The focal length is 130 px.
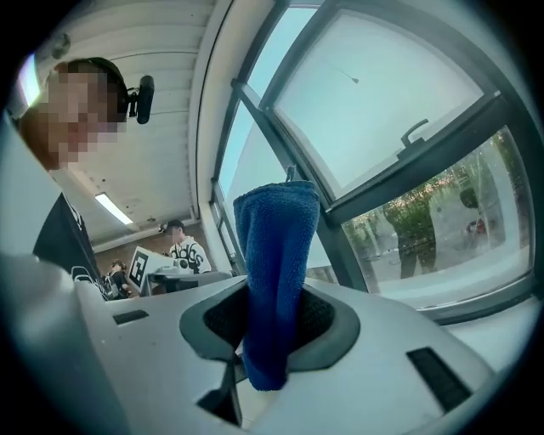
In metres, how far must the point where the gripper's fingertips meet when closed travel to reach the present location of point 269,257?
0.041

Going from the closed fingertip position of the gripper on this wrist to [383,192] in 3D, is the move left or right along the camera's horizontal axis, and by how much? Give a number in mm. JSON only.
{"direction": "right", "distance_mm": 433}

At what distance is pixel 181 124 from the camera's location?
1350 millimetres

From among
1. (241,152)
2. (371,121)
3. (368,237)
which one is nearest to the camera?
(371,121)

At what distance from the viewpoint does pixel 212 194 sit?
2900 mm

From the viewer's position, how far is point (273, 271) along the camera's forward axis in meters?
0.076

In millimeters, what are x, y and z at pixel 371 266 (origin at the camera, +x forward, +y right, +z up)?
(579, 548, -285)

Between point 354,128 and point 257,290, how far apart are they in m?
0.684

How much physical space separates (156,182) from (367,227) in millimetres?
3164

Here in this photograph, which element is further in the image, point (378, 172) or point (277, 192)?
point (378, 172)

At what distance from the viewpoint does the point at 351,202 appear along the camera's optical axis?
51.4cm

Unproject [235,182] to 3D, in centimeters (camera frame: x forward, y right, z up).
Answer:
(159.9, -46.5, 42.4)

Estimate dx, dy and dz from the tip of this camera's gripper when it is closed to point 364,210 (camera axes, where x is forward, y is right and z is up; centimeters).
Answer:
(37.1, 40.0, 7.3)

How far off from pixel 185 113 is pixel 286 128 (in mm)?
1566

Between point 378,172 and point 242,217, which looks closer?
point 242,217

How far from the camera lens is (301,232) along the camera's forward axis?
0.076 m

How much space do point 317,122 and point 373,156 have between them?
34.5 cm

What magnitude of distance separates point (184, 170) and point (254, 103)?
6.741ft

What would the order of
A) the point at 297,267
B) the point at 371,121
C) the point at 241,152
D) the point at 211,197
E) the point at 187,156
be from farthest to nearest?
the point at 211,197 → the point at 187,156 → the point at 241,152 → the point at 371,121 → the point at 297,267

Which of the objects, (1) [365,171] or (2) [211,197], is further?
(2) [211,197]

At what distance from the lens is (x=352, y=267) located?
56.0cm

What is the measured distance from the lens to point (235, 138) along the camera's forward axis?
1397mm

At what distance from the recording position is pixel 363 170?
1.568 feet

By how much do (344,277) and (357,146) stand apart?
62.4 cm

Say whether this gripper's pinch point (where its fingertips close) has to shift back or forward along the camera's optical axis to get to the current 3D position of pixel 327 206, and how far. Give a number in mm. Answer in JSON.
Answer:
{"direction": "forward", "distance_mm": 486}

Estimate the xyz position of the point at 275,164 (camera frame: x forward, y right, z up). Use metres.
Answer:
(0.898, 0.029, 0.369)

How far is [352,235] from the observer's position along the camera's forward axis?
0.638 m
